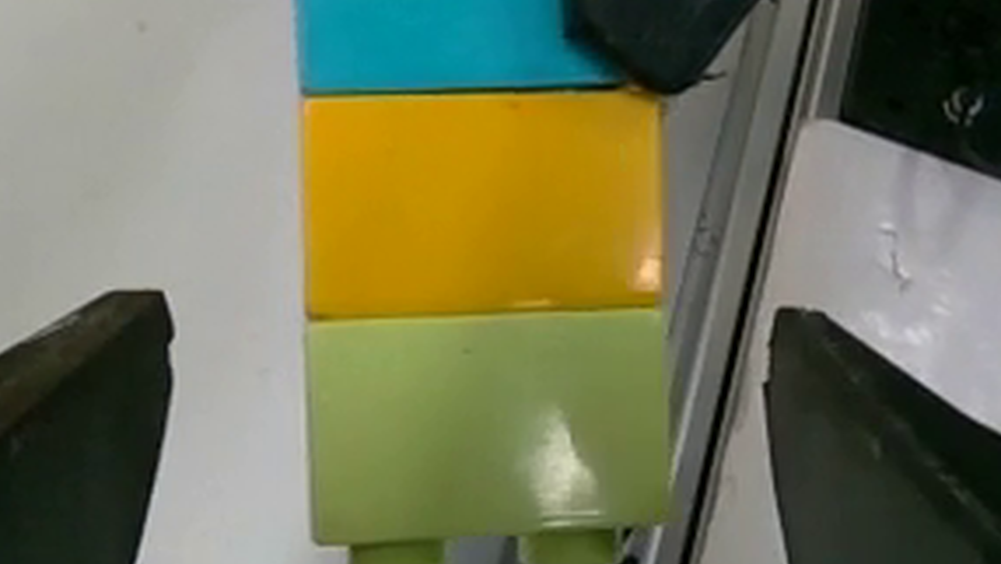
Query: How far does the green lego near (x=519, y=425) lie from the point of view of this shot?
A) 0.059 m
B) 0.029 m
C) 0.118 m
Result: C
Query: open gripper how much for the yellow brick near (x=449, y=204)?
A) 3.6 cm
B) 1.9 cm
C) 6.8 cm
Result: B
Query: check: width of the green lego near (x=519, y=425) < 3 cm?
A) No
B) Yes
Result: B
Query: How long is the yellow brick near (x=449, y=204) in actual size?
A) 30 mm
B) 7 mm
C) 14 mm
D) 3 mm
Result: A
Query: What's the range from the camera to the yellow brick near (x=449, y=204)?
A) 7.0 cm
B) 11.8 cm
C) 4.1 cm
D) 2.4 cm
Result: B
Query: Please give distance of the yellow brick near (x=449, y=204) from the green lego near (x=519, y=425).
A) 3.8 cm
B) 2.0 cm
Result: B
